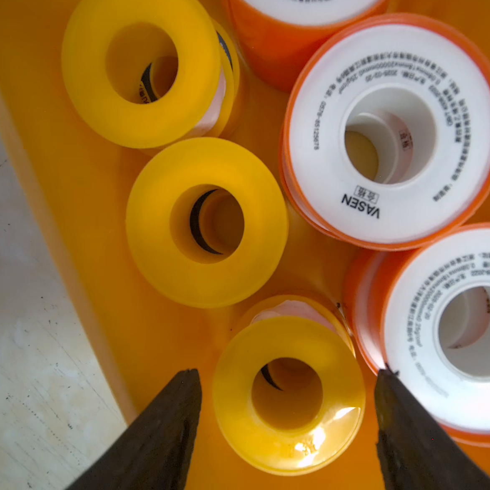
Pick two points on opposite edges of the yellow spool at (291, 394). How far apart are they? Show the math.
True size ≈ 5.4 cm
Edges: (213, 409), (363, 382)
Apparent size = √((363 - 213)² + (409 - 382)²) = 152 px
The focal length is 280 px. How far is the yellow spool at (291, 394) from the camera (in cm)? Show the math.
Depth = focal length · true size / apparent size = 280 · 5.4 / 152 = 9.9 cm
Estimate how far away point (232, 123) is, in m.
0.130
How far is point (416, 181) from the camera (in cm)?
9.1
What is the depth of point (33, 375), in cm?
15.3
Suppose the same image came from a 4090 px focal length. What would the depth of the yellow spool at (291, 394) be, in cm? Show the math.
Depth = focal length · true size / apparent size = 4090 · 5.4 / 152 = 145.3 cm
